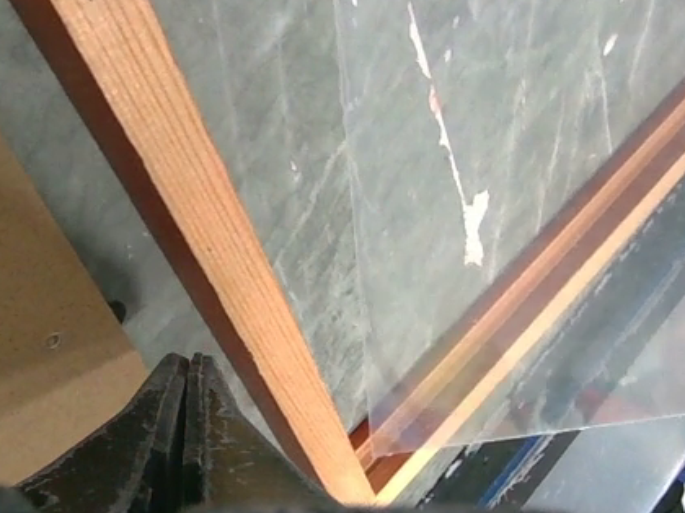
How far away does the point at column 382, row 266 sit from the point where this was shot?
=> 223 mm
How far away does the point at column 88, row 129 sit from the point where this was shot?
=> 127 mm
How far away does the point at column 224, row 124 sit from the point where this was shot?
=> 153 mm
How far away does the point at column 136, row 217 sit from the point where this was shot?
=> 145 mm
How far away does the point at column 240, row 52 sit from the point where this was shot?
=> 149 mm
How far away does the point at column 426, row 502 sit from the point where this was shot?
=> 330 mm
